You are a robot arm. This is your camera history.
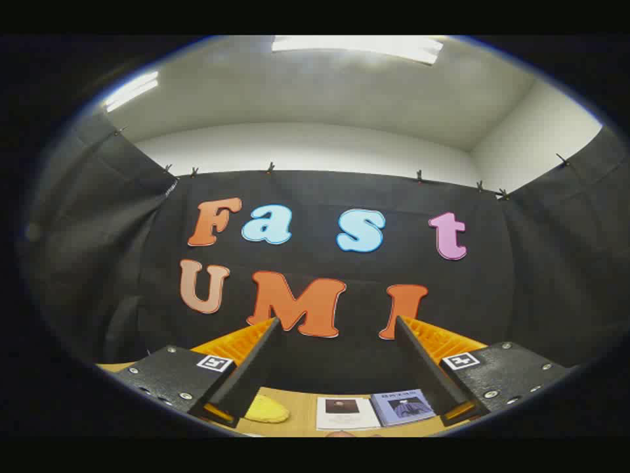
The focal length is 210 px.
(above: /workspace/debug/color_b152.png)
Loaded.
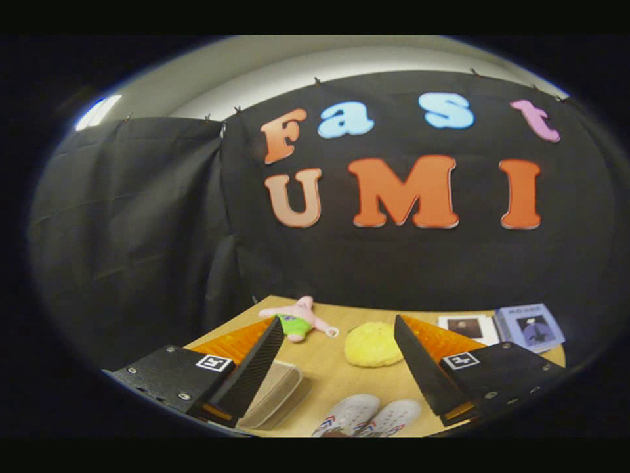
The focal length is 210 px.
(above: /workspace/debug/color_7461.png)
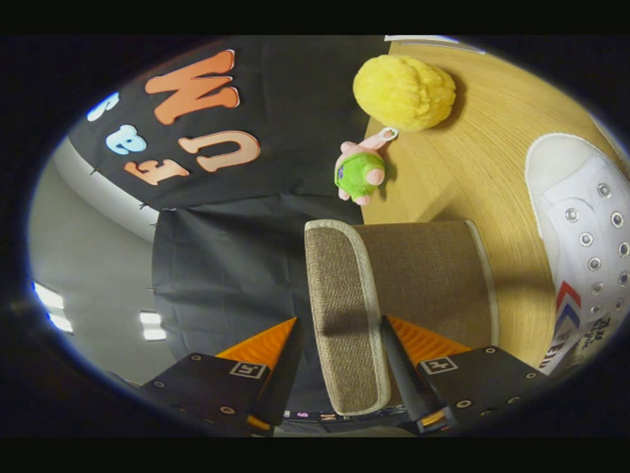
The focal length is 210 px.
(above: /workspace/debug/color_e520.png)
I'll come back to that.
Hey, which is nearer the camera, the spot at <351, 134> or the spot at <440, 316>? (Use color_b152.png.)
The spot at <440, 316>
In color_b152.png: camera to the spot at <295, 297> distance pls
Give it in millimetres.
700 millimeters
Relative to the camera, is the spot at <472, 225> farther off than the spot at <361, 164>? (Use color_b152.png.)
No
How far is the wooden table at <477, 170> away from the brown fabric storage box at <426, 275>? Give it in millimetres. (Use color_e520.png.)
125 millimeters
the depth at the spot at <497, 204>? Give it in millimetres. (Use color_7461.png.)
460 millimeters
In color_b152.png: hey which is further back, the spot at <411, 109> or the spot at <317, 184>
The spot at <411, 109>
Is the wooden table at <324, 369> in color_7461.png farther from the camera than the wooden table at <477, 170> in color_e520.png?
Yes
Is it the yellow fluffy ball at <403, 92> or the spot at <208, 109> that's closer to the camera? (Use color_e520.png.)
The yellow fluffy ball at <403, 92>
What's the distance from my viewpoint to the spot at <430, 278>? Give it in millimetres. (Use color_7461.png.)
639 millimeters
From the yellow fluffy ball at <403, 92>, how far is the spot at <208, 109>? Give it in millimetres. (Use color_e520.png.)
576 millimeters
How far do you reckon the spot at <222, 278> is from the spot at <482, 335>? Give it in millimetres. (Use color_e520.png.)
1009 millimeters
